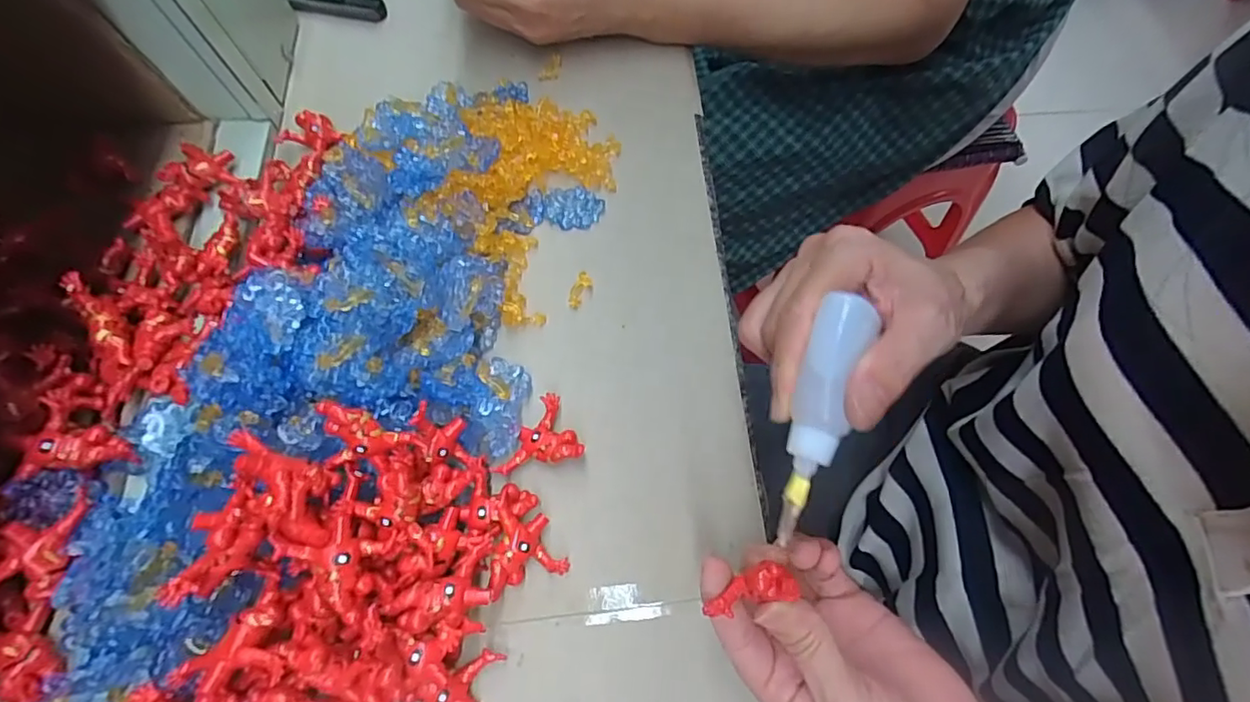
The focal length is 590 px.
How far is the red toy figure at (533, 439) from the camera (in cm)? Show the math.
Edge pixels: (494, 470), (584, 447)
Real size ~ 5.0 cm
Size in pixels = sqrt((584 - 494)**2 + (470 - 447)**2) = 93 px
Depth = focal length * real size / size in pixels = 590 * 5.0 / 93 = 31.7 cm
